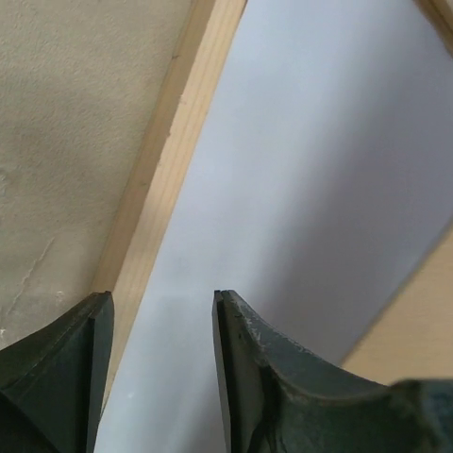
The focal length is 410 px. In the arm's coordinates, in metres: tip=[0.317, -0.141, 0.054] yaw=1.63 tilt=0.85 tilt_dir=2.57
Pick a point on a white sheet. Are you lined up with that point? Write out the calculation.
White sheet: at (307, 190)
Spot straight below the gripper: (124, 276)
Error right in the picture ≈ 0.127 m
Error up in the picture ≈ 0.032 m
Picture right, in the arm's axes = (cos(yaw), sin(yaw)) = (cos(1.63), sin(1.63)) = (-0.059, 0.998)
Picture up, in the arm's axes = (-sin(yaw), cos(yaw)) = (-0.998, -0.059)
Move = error right * picture right + error up * picture up = 0.127 * (-0.059, 0.998) + 0.032 * (-0.998, -0.059) = (-0.039, 0.125) m
Goal = tip + move = (0.317, -0.141) + (-0.039, 0.125) = (0.278, -0.016) m
Distance to move = sqrt((-0.039)^2 + 0.125^2) = 0.131 m
Lined up (within 0.02 m)? 0.131 >= 0.02, so no
